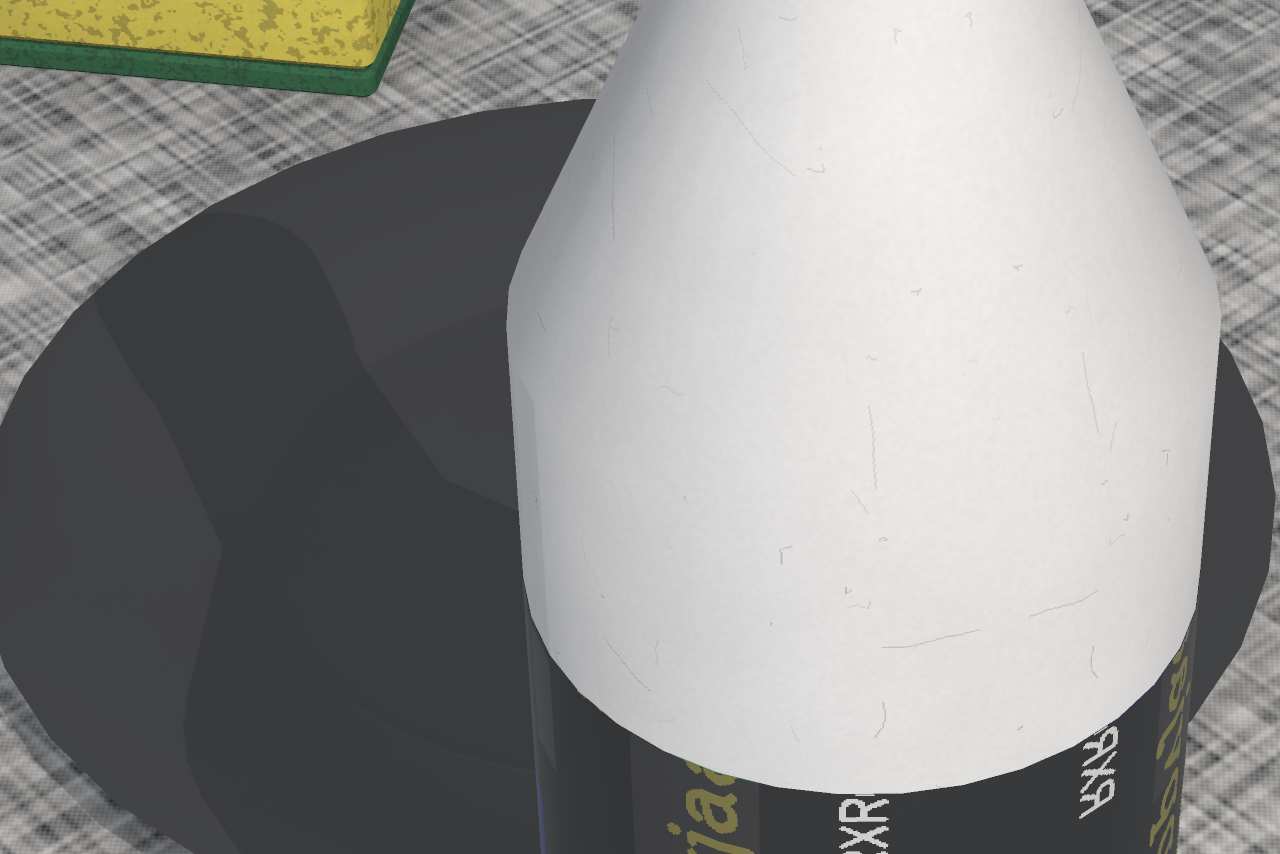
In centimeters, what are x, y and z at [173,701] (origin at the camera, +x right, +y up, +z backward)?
(-7.5, -4.4, -62.1)

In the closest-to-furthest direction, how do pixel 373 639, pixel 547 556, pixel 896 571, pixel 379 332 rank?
pixel 896 571
pixel 547 556
pixel 373 639
pixel 379 332

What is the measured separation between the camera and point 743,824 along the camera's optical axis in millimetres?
414

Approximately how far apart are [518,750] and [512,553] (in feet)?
0.156

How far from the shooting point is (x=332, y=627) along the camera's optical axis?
64.4 centimetres

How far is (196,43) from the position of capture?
0.767 meters

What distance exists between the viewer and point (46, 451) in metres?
0.667

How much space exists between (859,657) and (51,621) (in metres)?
0.267

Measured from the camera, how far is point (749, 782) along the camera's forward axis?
40.9 centimetres

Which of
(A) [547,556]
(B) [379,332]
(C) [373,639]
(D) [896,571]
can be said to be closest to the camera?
(D) [896,571]

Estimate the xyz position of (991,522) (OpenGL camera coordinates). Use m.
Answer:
(0.035, -0.009, -0.385)

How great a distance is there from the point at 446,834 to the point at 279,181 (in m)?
0.171

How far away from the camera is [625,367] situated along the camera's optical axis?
1.278ft

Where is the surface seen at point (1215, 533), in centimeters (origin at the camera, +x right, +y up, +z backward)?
(9.5, -1.8, -64.2)

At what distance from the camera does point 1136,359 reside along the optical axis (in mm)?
391

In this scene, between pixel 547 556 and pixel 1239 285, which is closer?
pixel 547 556

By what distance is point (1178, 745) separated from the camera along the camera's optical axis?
43.6 centimetres

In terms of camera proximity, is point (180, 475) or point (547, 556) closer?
point (547, 556)

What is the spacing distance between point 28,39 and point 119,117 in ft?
0.091

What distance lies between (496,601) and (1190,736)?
0.117 meters

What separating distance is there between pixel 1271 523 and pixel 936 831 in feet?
0.797

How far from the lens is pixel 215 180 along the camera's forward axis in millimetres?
749

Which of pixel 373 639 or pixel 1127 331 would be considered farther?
pixel 373 639
